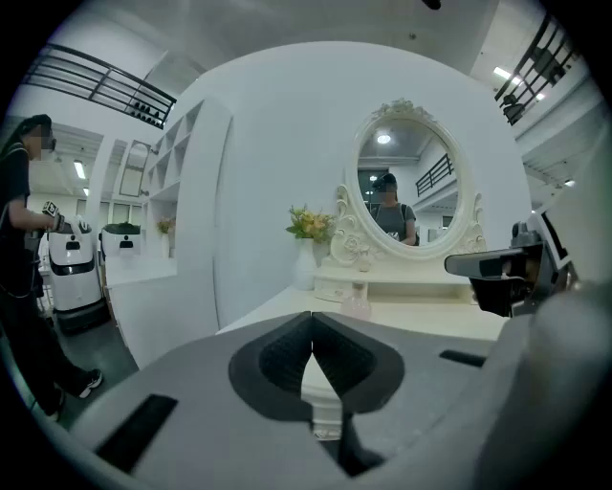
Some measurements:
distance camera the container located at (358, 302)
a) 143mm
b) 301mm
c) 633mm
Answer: b
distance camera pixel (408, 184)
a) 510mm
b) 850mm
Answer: a
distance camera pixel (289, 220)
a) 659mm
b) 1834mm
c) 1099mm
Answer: a
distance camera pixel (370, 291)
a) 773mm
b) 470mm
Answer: b
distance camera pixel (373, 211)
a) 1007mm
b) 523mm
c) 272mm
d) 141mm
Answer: b
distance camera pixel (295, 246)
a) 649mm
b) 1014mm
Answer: a
